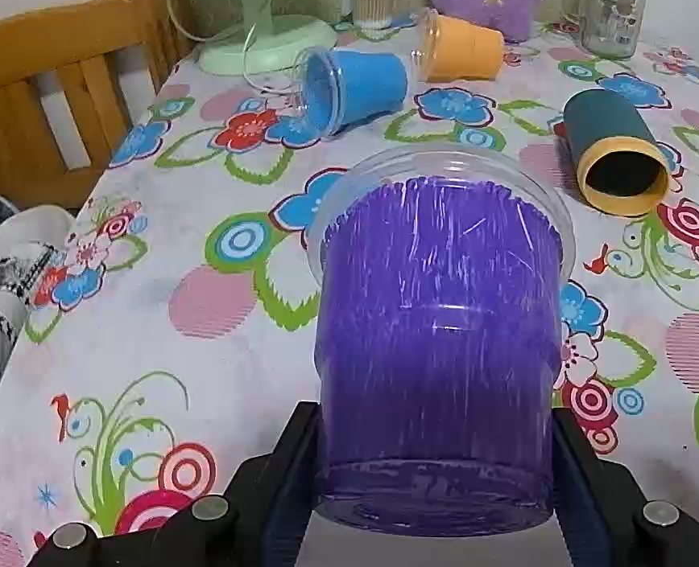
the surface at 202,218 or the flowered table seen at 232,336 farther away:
the surface at 202,218
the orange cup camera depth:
42.5 cm
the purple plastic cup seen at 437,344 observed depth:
9.4 cm
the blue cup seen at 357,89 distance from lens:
37.2 cm
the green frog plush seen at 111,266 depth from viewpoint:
not visible
